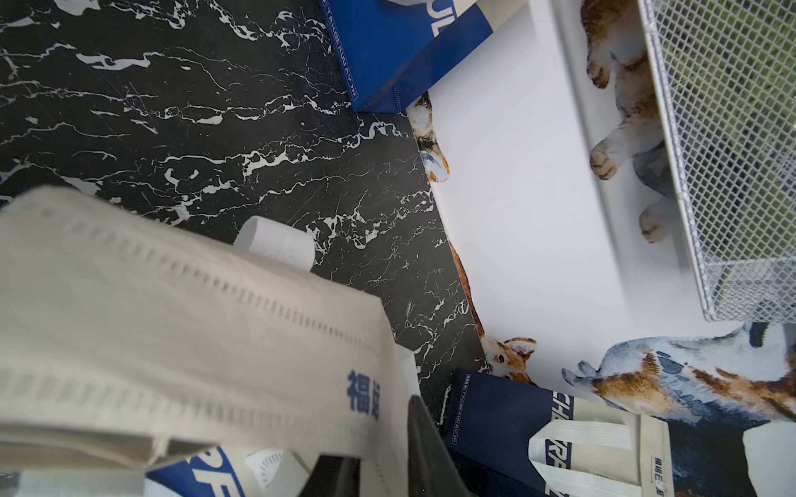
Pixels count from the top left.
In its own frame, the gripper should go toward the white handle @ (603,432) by 26.6 cm right and 24.9 cm down.
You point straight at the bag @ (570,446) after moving 23.2 cm right and 27.4 cm down.
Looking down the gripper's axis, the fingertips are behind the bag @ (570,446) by 15.2 cm.
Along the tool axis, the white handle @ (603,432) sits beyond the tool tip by 15.3 cm.
